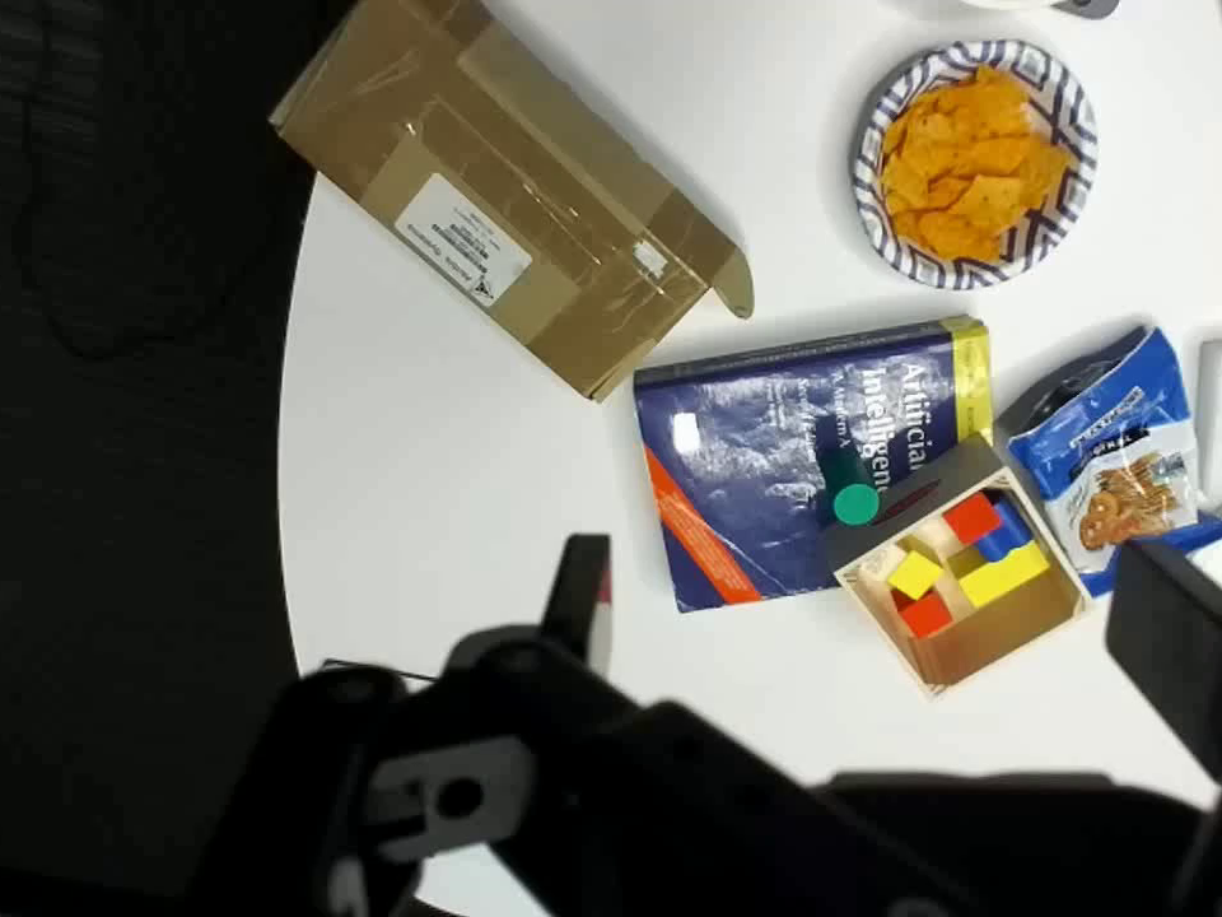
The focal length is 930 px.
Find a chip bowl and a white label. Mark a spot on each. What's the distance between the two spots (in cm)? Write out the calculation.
Chip bowl: pixel (1060, 110), depth ≈ 58.0 cm
White label: pixel (444, 224), depth ≈ 58.0 cm
Difference across the image ≈ 38.9 cm
Depth difference = 58.0 − 58.0 = 0.0 cm
Total distance = √(difference across the image² + depth difference²) = √(38.9² + 0.0²) = 38.9 cm
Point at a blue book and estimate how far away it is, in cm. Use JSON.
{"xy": [880, 392], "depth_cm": 63.9}
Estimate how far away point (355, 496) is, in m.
0.721
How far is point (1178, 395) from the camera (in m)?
0.652
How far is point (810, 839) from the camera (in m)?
0.078
